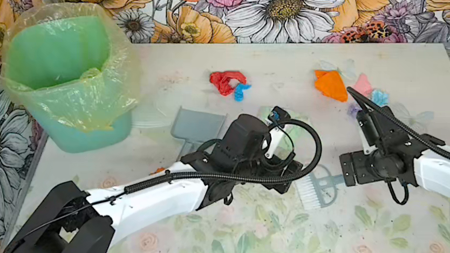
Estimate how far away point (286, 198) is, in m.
0.93
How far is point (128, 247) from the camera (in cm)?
85.5
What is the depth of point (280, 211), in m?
0.91
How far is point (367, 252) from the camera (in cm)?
85.9
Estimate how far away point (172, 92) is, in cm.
112.7
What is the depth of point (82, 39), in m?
0.96
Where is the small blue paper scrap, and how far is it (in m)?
(238, 94), 1.109 m
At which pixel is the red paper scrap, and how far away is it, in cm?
(220, 79), 109.6 cm
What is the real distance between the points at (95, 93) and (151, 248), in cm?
34.3
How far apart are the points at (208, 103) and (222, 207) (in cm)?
29.6
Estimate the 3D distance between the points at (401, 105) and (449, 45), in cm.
33.5
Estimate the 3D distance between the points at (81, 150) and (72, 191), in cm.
56.6
